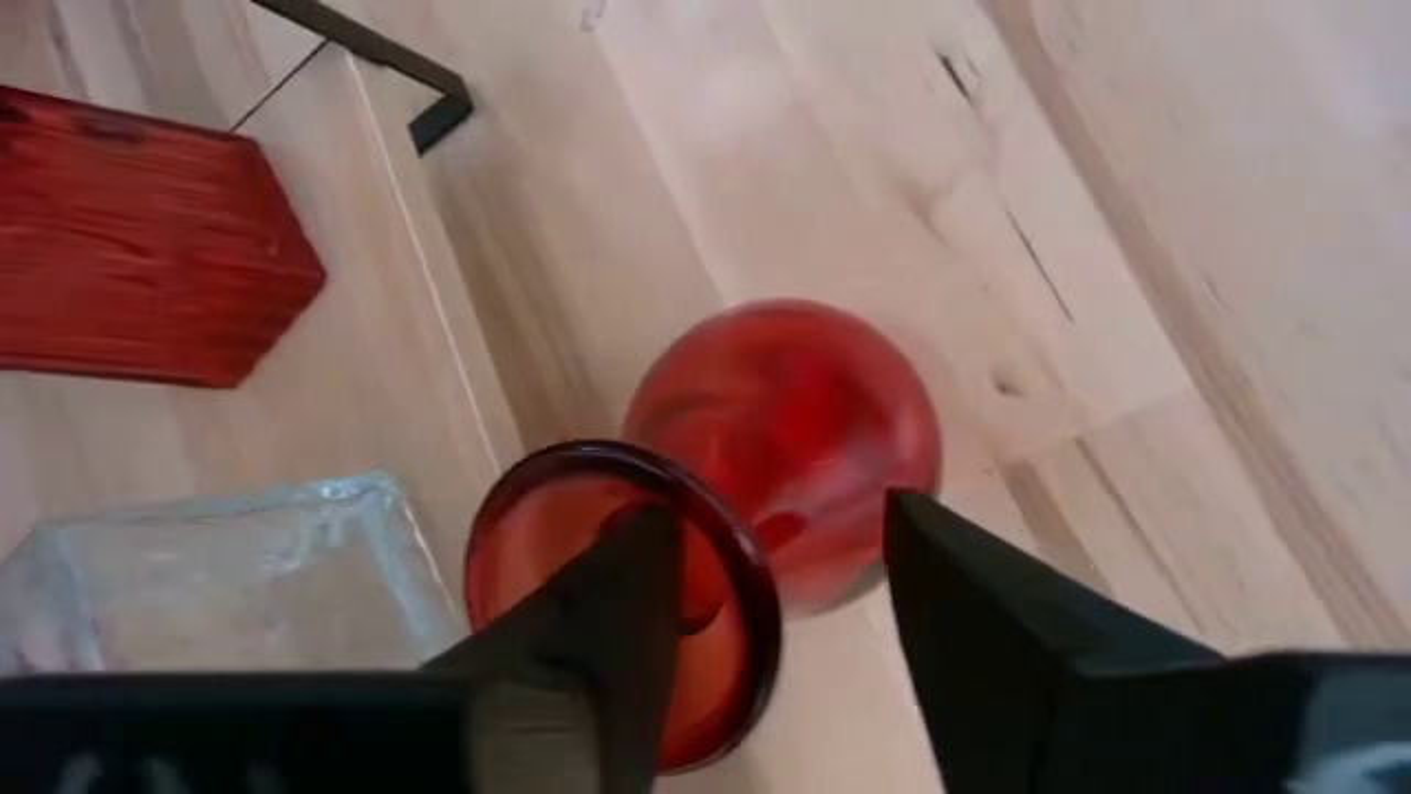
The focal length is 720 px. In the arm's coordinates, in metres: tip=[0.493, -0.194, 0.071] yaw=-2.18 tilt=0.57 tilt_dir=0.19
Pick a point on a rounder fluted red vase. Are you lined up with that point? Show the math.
Rounder fluted red vase: pixel (781, 426)
Going straight down, the gripper lands at: (787, 518)
Offset right in the picture ~ -0.005 m
Offset up in the picture ~ 0.014 m
Picture right, in the arm's axes = (cos(yaw), sin(yaw)) = (cos(-2.18), sin(-2.18)) = (-0.572, -0.820)
Picture up, in the arm's axes = (-sin(yaw), cos(yaw)) = (0.820, -0.572)
Move = offset right * picture right + offset up * picture up = -0.005 * (-0.572, -0.820) + 0.014 * (0.820, -0.572) = (0.014, -0.004) m
Goal = tip + move = (0.493, -0.194) + (0.014, -0.004) = (0.507, -0.198) m
Distance to move = sqrt(0.014**2 + (-0.004)**2) = 0.015 m
Lined up (within 0.02 m)? 0.015 < 0.02, so yes
